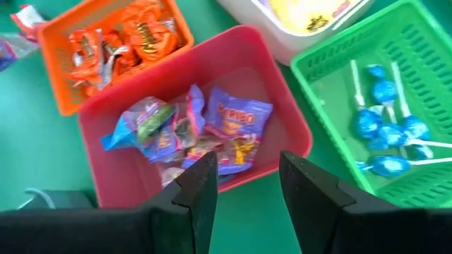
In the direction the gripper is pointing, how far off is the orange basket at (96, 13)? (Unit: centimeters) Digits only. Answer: 19.0
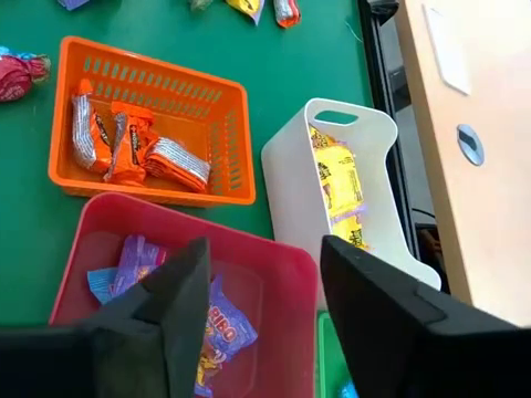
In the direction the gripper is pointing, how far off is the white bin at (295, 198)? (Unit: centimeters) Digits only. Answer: 21.1
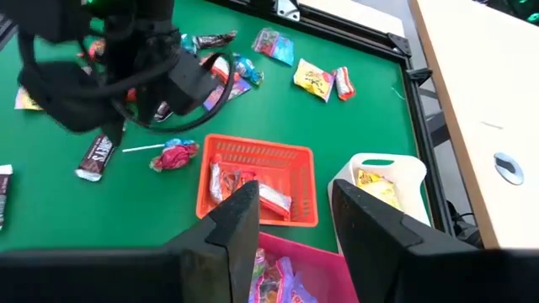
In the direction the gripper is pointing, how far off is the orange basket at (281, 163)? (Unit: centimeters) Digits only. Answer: 28.8
